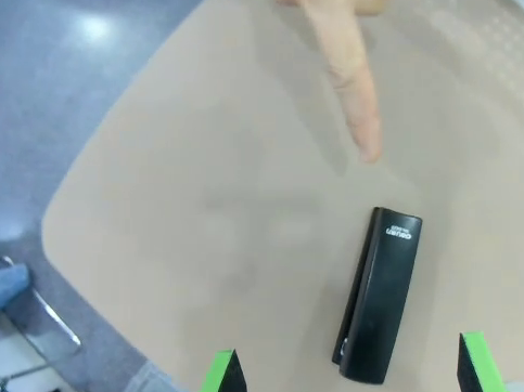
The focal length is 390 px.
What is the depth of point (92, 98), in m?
1.219
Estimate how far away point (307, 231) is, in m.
0.285
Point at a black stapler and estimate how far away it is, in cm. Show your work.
Position in the image: (378, 294)
Endpoints: (355, 380), (400, 214)
Size in the image = √((400 - 355)² + (380 - 214)²) = 172 px
True size ≈ 10.9 cm
Distance = focal length · true size / size in the image = 390 · 10.9 / 172 = 24.7 cm
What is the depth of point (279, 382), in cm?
29.1
